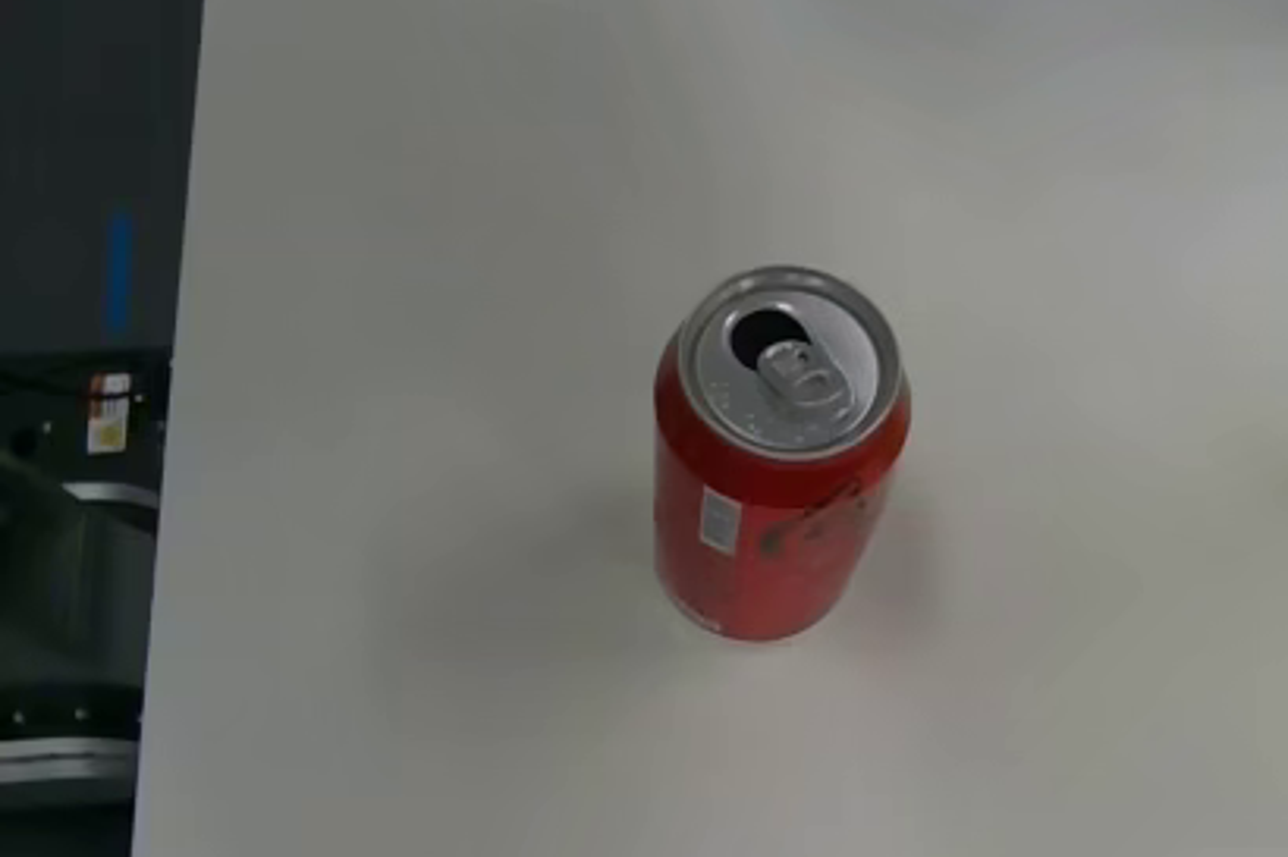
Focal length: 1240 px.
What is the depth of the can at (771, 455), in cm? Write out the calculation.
Actual size ≈ 6.2 cm
Opposite edges: (654, 455), (900, 455)
Size in the image = 900 - 654 = 246 px
Depth = focal length × actual size / size in the image = 1240 × 6.2 / 246 = 31.3 cm
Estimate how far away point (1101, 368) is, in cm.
46.5
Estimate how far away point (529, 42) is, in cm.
48.6
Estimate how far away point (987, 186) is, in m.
0.489
